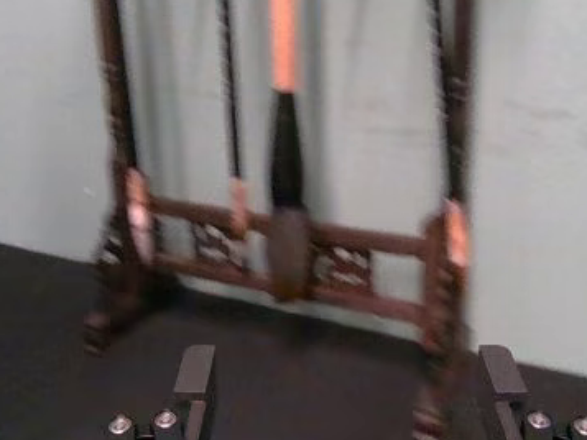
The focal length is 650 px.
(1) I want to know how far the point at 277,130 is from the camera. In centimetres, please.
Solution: Around 38.7 cm.
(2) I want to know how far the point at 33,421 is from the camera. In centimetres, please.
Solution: Around 42.7 cm.
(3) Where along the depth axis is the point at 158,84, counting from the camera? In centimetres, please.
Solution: Around 52.0 cm.
